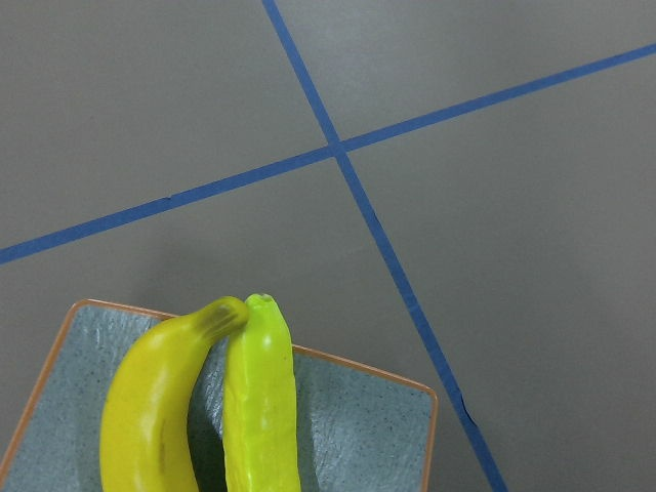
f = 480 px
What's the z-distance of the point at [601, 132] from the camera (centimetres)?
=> 42.6 cm
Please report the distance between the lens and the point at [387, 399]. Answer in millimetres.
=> 271 mm
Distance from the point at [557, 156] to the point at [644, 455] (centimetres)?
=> 24.4 cm
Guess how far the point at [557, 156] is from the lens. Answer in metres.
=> 0.412 m
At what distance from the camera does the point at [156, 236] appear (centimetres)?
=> 33.7 cm
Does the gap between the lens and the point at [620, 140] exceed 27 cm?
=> Yes
